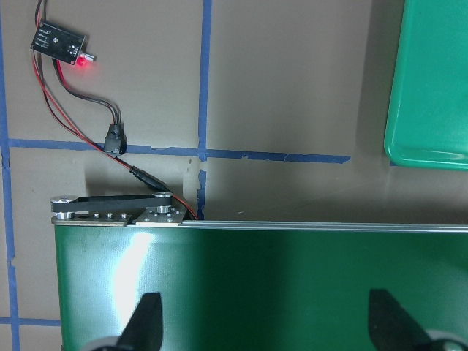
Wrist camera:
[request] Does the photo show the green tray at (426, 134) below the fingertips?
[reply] no
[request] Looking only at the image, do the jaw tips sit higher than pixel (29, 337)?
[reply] yes
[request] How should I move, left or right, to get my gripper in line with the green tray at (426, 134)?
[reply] right
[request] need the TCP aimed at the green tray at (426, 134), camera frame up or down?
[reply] up
